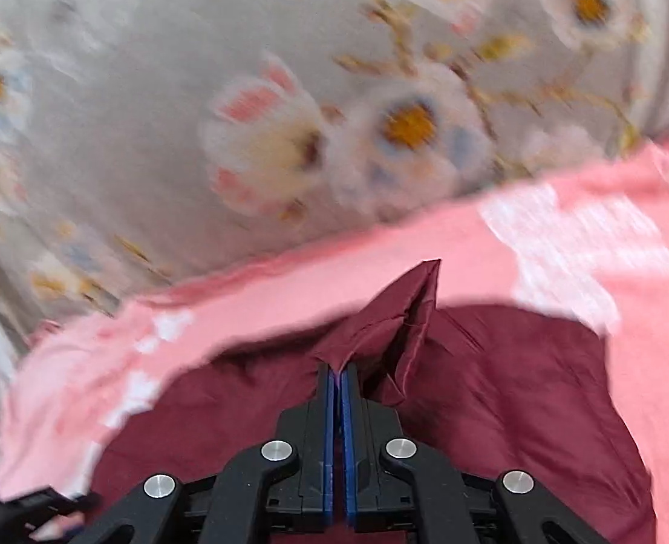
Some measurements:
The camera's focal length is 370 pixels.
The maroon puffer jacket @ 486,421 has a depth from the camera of 22.9 centimeters.
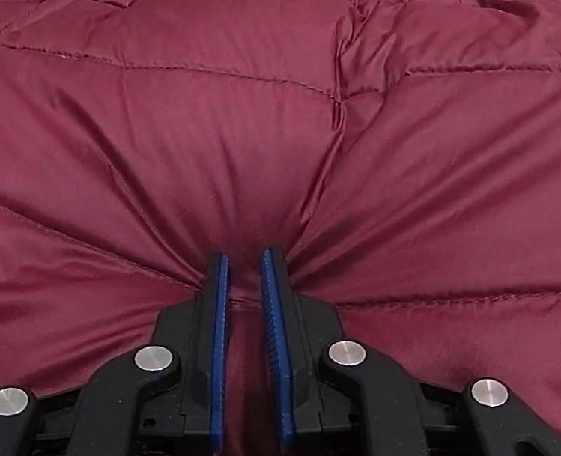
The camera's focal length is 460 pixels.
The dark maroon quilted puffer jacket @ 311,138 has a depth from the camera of 13.2 centimeters.
